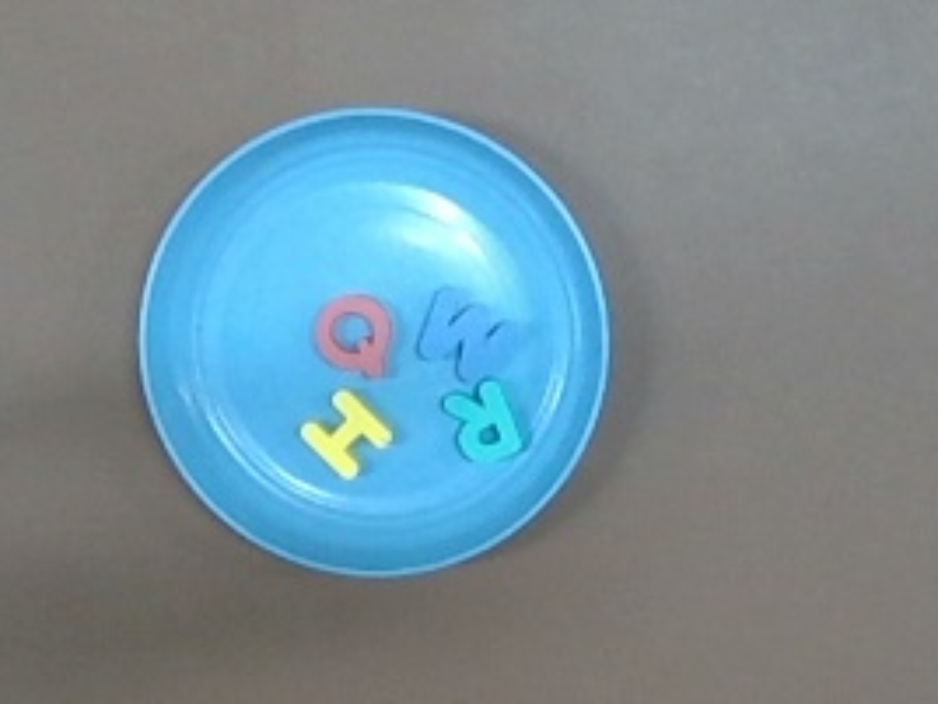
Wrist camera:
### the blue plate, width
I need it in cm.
Around 19.7 cm across.

